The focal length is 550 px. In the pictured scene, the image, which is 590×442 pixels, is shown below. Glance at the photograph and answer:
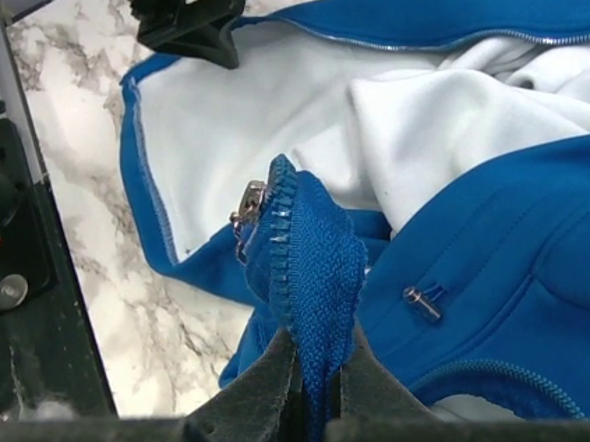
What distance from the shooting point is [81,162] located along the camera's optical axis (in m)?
0.51

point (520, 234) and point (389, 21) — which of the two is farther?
point (389, 21)

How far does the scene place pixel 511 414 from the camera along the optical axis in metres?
0.28

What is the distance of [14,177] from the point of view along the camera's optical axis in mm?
513

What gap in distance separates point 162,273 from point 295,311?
0.30m

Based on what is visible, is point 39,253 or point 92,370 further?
point 39,253

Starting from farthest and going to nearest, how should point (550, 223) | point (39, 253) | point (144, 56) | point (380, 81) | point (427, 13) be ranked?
point (144, 56)
point (39, 253)
point (427, 13)
point (380, 81)
point (550, 223)

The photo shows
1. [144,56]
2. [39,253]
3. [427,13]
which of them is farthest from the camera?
[144,56]

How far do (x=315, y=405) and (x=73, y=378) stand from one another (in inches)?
14.86

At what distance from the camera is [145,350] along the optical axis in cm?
40.6

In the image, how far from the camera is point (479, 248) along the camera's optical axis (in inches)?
10.62

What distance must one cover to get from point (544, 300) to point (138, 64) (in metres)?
0.41

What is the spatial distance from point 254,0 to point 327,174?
0.846 ft

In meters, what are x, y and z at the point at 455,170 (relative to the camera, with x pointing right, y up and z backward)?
(0.090, 0.028, -0.300)

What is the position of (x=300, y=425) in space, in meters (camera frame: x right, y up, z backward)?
(0.001, -0.031, -0.082)

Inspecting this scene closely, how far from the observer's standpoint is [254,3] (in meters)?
0.53

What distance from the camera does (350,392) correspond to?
87 mm

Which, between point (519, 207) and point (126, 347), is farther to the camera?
point (126, 347)

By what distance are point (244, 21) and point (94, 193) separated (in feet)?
0.64

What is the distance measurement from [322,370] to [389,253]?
201 mm

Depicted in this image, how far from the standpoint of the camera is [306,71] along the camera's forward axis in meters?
0.46

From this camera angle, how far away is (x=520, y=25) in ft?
1.17

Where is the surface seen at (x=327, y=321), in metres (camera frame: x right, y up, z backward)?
(0.006, -0.020, -0.107)
